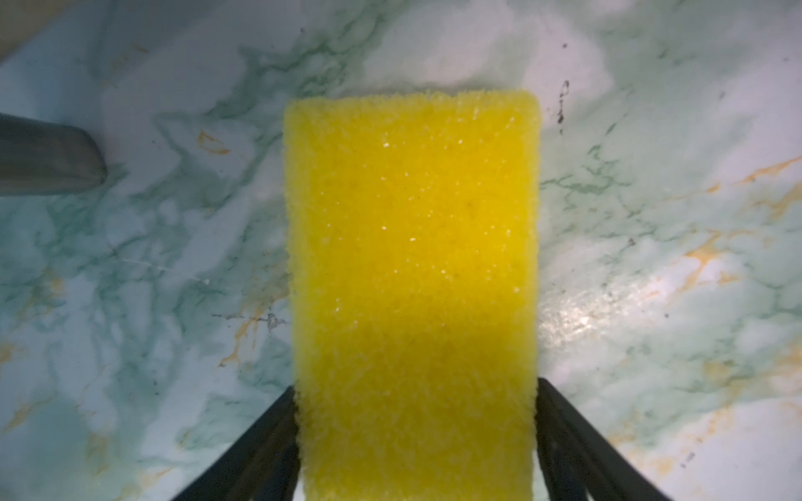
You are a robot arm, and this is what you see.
[INFO] the flat yellow sponge at x=412, y=242 relative offset (hand frame) (cm; positive means right and up and forward): [-0.1, 5.2, 0.5]
